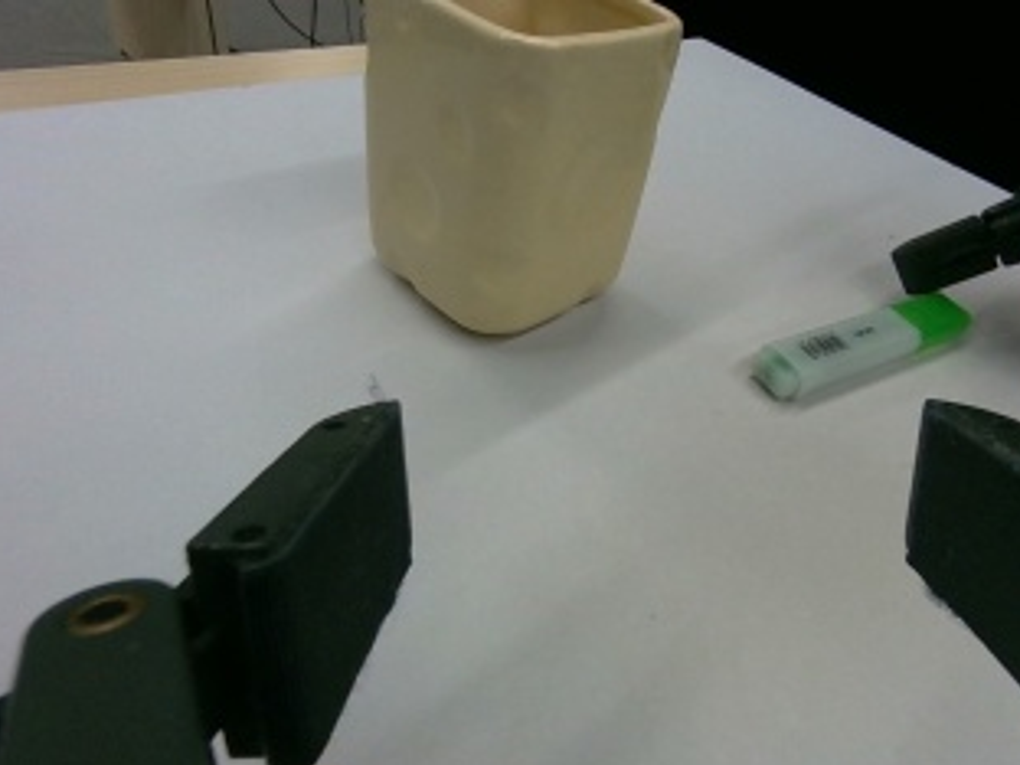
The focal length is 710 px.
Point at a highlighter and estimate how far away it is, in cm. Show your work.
Pixel: (861, 344)
Edge pixels: (851, 319), (870, 375)
Span in pixels = sqrt((870 - 851)^2 + (375 - 319)^2) = 59 px
Actual span ≈ 2.5 cm
Depth = focal length * actual span / span in pixels = 710 * 2.5 / 59 = 30.1 cm
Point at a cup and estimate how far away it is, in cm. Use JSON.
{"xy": [511, 155], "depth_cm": 21.2}
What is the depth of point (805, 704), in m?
0.190
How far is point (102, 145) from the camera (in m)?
0.315
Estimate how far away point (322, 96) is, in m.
0.395
